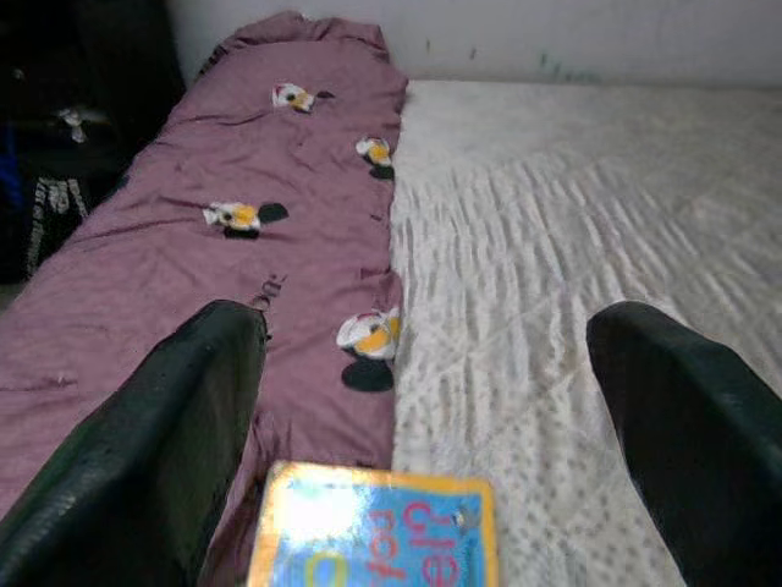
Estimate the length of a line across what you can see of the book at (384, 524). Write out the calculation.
Real size ≈ 18.3 cm
Edges: (259, 524), (494, 524)
Size in the image = 494 - 259 = 235 px
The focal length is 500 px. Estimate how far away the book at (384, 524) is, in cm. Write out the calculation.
Distance from the camera = focal length * real size / size in the image = 500 * 18.3 / 235 = 38.9 cm
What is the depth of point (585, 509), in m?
0.430
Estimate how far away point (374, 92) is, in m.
1.098
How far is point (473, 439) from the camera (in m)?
0.484
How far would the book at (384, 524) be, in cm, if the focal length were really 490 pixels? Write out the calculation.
Distance from the camera = focal length * real size / size in the image = 490 * 18.3 / 235 = 38.2 cm
